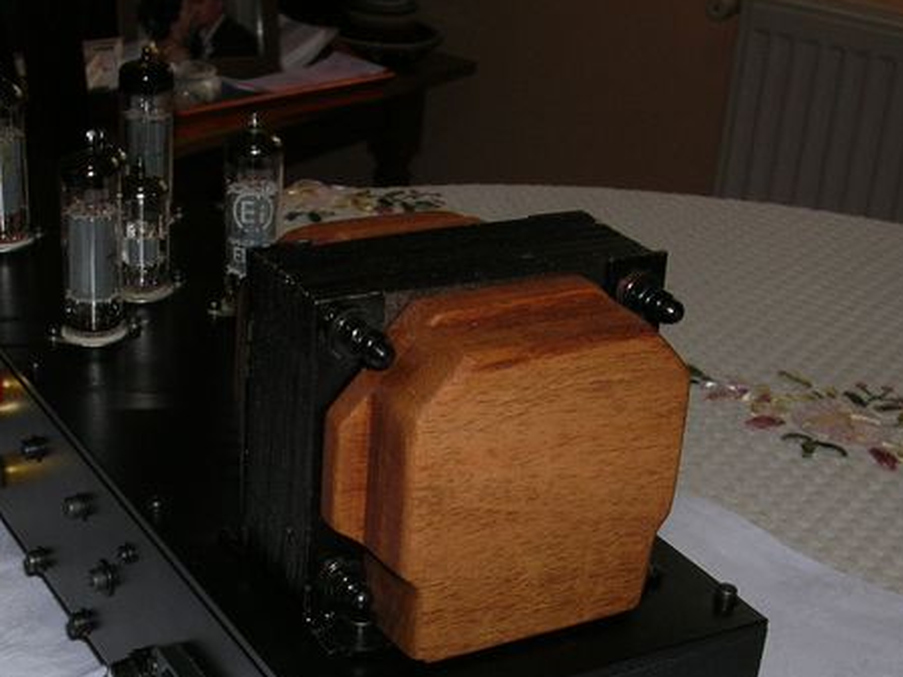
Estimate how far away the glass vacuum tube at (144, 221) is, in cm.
60.4
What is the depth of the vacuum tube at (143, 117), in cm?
66.7
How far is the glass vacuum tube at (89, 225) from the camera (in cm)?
55.9
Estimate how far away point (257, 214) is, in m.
0.57
